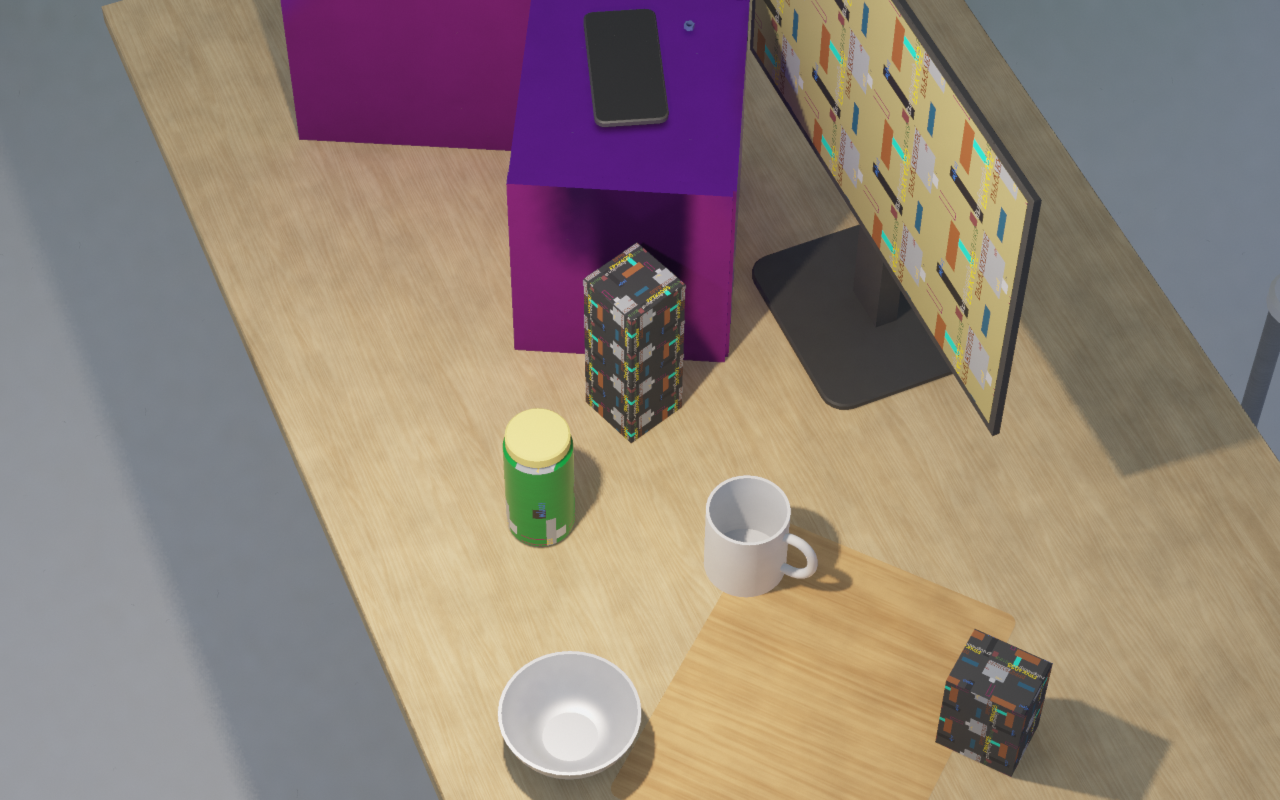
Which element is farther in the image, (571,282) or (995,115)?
(995,115)

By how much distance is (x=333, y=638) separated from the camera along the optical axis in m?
3.763

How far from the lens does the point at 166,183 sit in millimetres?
4238

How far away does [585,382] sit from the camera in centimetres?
294.5

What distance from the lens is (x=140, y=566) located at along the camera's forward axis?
3.829 meters

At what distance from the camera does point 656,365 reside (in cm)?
287.1

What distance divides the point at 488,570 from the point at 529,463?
0.153 m

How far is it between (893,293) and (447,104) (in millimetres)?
541

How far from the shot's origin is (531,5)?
116.03 inches

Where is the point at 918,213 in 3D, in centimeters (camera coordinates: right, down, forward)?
(27.1, -18.1, 276.7)

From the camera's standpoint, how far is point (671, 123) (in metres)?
2.850

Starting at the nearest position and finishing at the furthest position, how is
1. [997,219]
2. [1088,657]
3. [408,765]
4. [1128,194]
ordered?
[997,219]
[1088,657]
[408,765]
[1128,194]

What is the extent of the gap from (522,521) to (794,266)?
0.458 m

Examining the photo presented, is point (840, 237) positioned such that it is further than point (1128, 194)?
No

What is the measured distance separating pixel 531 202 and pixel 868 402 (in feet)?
1.399

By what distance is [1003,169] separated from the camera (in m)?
2.534

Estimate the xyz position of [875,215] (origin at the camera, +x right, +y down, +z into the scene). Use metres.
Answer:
(0.239, -0.187, 2.882)
